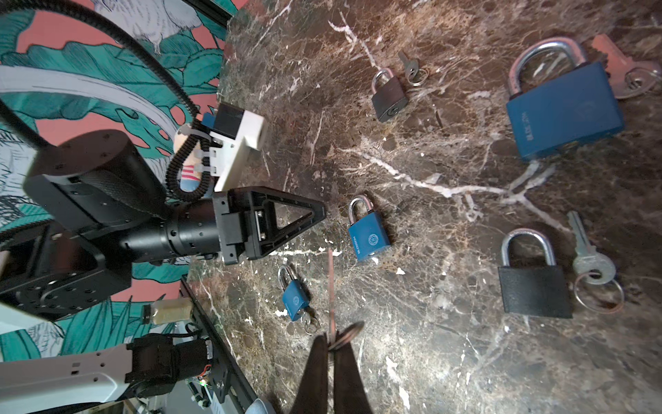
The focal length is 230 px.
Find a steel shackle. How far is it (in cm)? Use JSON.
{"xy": [562, 43], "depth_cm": 14.5}
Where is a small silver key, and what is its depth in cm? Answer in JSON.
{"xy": [589, 260], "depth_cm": 13.2}
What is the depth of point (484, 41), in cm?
18.4
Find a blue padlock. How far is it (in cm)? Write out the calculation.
Location: (369, 236)
Edges: (348, 232), (381, 220)
Apparent size = sqrt((381 - 348)**2 + (232 - 220)**2) = 35 px
Real size ~ 3.7 cm
Depth = focal length * real size / apparent size = 230 * 3.7 / 35 = 24.3 cm
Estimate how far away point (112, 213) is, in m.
0.187
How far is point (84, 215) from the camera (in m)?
0.184
